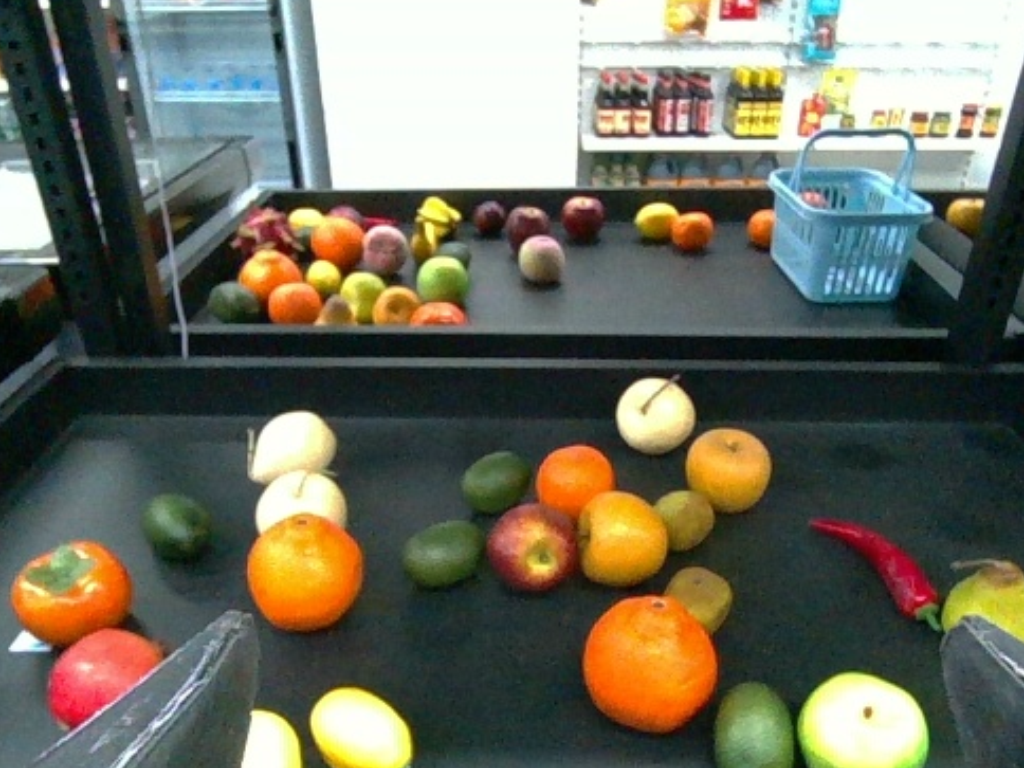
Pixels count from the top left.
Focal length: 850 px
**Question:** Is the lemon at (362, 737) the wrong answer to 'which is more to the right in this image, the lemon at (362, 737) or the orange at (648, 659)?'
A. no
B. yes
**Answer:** B

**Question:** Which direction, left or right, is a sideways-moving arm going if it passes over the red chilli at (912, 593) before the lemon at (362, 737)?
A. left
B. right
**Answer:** A

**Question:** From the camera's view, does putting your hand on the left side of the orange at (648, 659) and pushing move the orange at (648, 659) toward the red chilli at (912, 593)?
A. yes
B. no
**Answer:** A

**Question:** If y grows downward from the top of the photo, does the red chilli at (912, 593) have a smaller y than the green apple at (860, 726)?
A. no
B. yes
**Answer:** B

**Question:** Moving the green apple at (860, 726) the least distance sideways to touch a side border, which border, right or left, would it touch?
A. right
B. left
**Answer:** A

